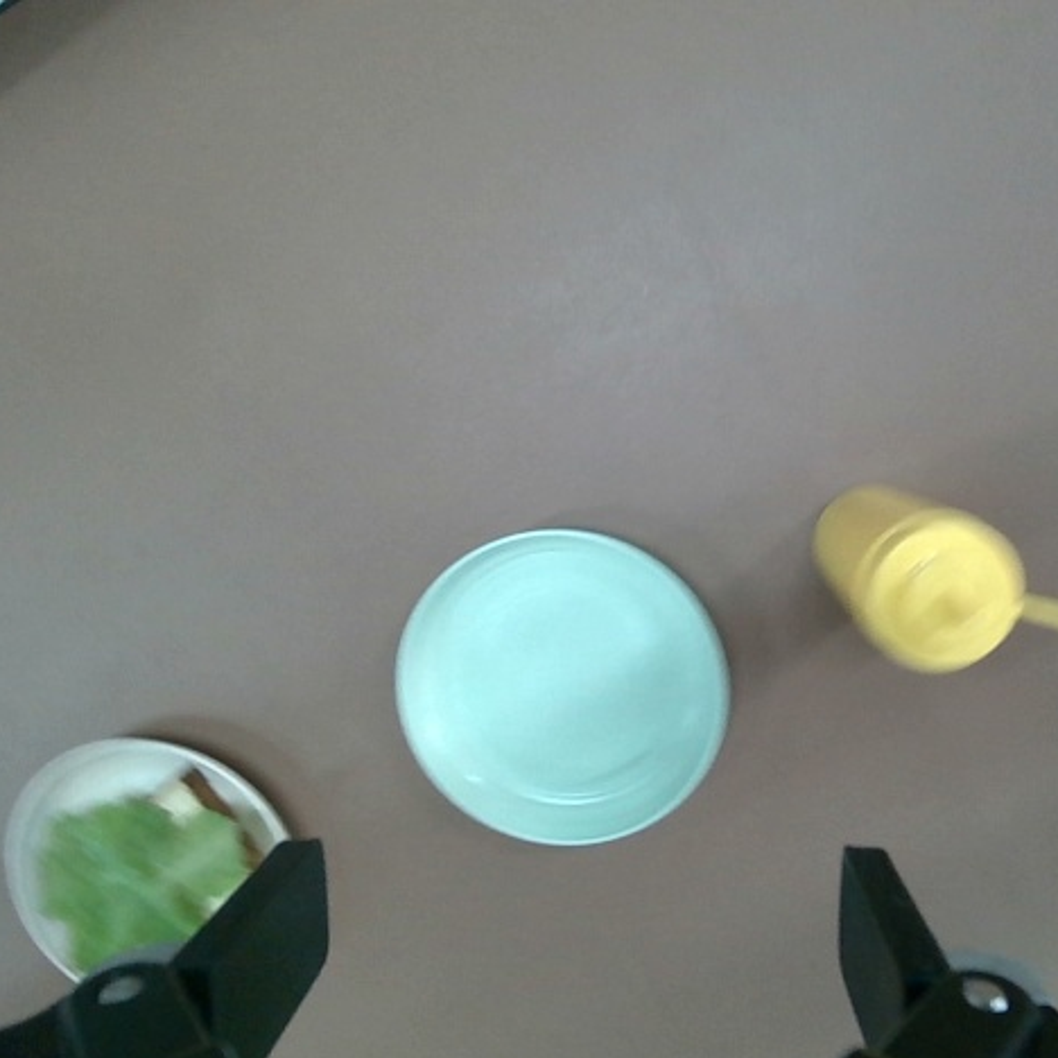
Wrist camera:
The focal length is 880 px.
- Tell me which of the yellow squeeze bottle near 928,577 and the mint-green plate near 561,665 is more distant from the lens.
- The mint-green plate.
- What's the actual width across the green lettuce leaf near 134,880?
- Approx. 9.8 cm.
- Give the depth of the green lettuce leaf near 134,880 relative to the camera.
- Approx. 58.0 cm.
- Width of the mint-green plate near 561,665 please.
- Approx. 20.1 cm.
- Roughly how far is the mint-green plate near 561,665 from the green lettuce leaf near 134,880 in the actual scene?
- Approx. 32.9 cm.
